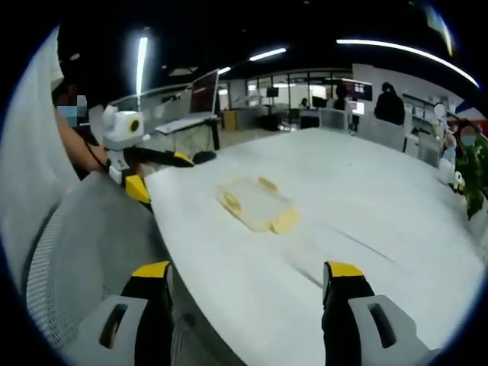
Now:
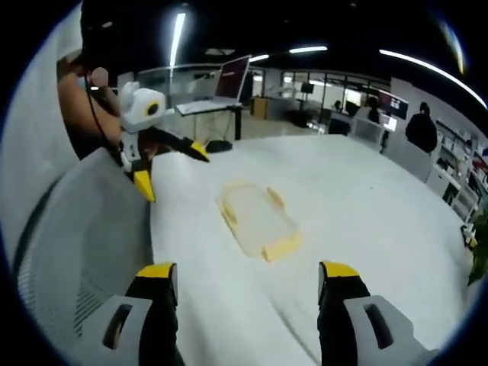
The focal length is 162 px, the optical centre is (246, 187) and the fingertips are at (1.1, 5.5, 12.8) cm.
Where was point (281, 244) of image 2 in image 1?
[284, 218]
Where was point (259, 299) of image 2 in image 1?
[277, 264]
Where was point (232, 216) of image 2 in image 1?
[235, 203]
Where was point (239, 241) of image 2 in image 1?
[244, 222]
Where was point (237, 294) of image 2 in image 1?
[256, 264]
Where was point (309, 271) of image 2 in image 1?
[315, 235]
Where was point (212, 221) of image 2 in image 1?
[216, 212]
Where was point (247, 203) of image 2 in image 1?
[244, 193]
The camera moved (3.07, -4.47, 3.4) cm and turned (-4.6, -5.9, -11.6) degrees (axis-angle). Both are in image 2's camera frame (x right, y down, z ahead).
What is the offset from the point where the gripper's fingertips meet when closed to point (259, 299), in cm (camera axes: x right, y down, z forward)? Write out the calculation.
Same point in image 1: (277, 264)
Lens distortion: too large to triangulate
Depth by eye ≈ 17.3 cm
Right of the camera ≈ 1.7 cm
Down from the camera ≈ 14.4 cm
From the fingertips = (right, down, depth) - fingertips = (1.7, 14.4, 17.3) - (1.1, 5.5, 12.8) = (0.6, 8.9, 4.5) cm
Between the fingers? no
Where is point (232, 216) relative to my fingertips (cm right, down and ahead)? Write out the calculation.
Same point in image 1: (235, 203)
Lens distortion: small
Corrected for the turn = (235, 203) rotated by (4.6, 5.9, 11.6) degrees = (250, 189)
Parallax in y = 189 - 216 = -27 px
Pixels from centre = 189 - 187 = 2 px
Depth = (focal length · move down - pixels from centre · move ahead) / parallax = (162 · (-4.47) - 2 · 3.4) / (-27) = (-724.14 - 6.8) / (-27) = -730.94 / (-27) = 27.1 cm
Right of the camera = (x - centre x) · depth / focal length = (232 - 246) · 27.1 / 162 = -2.3 cm
Down from the camera = (y - centre y) · depth / focal length = (216 - 187) · 27.1 / 162 = 4.9 cm
From the fingertips = (right, down, depth) - fingertips = (-2.3, 4.9, 27.1) - (1.1, 5.5, 12.8) = (-3.4, -0.6, 14.3) cm
Between the fingers? no
